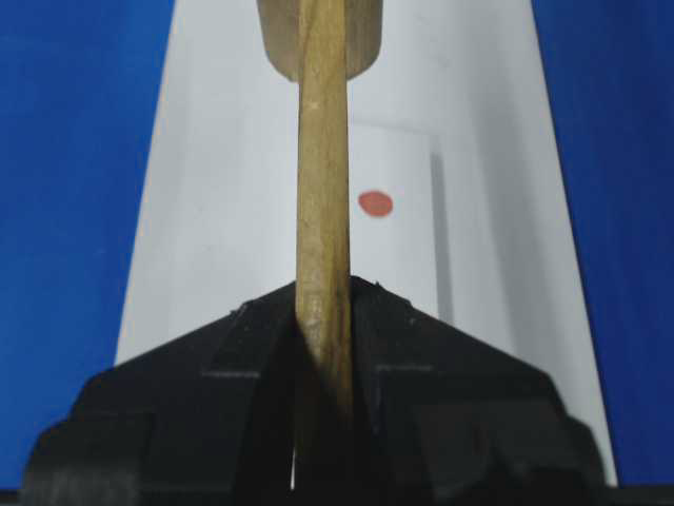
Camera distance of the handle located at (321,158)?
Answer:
13.3 centimetres
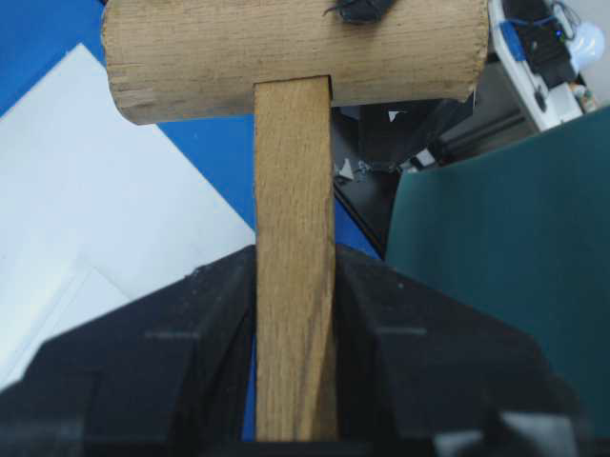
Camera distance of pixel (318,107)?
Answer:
14.7 centimetres
